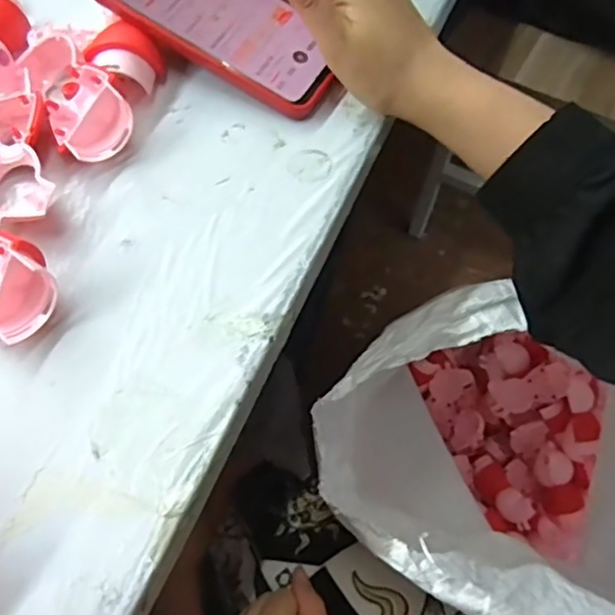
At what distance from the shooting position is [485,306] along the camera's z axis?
1.424ft

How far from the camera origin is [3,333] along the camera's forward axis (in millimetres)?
301

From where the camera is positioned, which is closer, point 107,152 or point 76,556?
point 76,556

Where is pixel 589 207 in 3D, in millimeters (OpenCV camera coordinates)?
(151, -54, 346)

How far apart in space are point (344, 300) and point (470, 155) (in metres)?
0.799

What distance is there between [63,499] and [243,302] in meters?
0.132

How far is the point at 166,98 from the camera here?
1.300 ft

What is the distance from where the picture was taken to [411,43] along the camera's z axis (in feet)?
1.179

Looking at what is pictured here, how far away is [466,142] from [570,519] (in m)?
0.666

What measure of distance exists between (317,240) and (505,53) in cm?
64.1

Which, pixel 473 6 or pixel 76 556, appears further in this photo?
pixel 473 6

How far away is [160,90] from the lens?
400 millimetres

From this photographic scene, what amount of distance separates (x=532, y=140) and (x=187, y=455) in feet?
0.831

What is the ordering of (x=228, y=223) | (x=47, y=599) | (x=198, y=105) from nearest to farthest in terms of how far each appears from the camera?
(x=47, y=599)
(x=228, y=223)
(x=198, y=105)

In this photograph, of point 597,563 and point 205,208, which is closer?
point 205,208

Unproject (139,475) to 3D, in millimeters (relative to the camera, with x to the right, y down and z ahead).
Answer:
(-80, 80, 286)

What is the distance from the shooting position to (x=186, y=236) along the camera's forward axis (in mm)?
348

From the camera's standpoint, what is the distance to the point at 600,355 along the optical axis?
36.4cm

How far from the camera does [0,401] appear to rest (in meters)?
0.299

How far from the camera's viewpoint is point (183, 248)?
1.129 ft

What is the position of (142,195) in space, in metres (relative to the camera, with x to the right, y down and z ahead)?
(-0.099, -0.067, 0.361)

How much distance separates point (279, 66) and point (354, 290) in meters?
0.806

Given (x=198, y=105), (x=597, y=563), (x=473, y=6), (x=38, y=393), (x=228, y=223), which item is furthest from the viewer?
(x=473, y=6)
